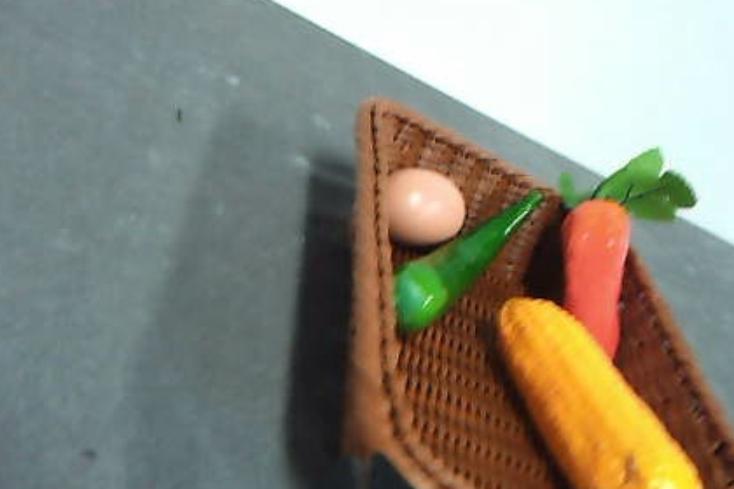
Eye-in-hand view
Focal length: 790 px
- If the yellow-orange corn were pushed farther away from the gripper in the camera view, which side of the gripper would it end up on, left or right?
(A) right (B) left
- A
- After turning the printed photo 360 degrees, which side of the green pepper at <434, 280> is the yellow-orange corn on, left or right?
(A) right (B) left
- A
